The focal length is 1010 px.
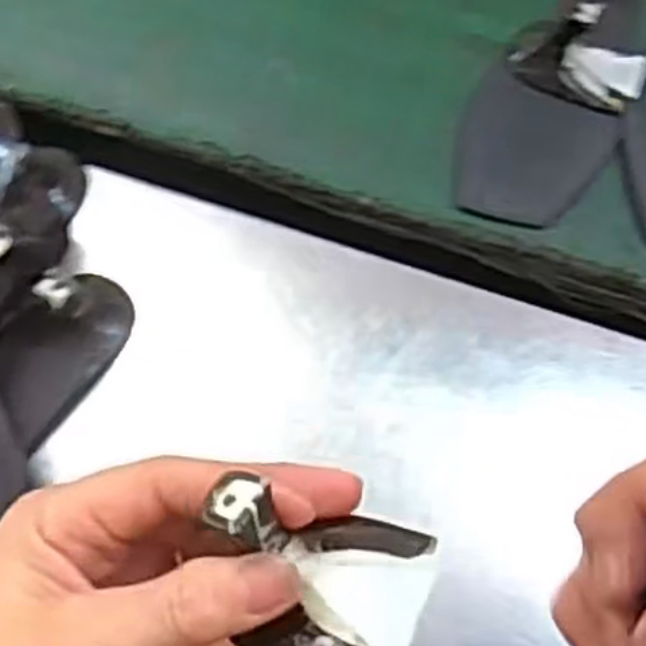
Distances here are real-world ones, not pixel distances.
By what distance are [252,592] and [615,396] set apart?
248 mm

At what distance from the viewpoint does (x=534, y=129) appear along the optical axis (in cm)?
53.2

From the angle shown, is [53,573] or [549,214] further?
[549,214]

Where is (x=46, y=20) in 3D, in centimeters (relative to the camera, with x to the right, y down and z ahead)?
(-15.8, -17.3, 57.7)

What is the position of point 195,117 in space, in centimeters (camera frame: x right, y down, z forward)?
(-6.8, -11.1, 54.3)

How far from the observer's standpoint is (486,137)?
1.752 ft

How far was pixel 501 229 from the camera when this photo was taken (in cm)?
51.4

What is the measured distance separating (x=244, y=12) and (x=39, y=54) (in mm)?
117

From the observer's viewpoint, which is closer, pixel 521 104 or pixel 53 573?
pixel 53 573

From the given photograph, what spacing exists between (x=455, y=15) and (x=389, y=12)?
37 mm

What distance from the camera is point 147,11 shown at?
57.5 centimetres

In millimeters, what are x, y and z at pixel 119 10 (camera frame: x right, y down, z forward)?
(-116, -179, 577)

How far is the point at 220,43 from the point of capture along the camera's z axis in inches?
22.13

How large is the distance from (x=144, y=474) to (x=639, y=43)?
0.394 meters

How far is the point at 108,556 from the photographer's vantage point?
29.6 centimetres

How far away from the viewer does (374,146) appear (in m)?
0.538

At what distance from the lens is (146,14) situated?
57.3 centimetres

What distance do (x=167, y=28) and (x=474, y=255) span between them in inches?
8.61

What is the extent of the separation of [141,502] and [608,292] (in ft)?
0.983

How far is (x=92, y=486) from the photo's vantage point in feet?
0.947
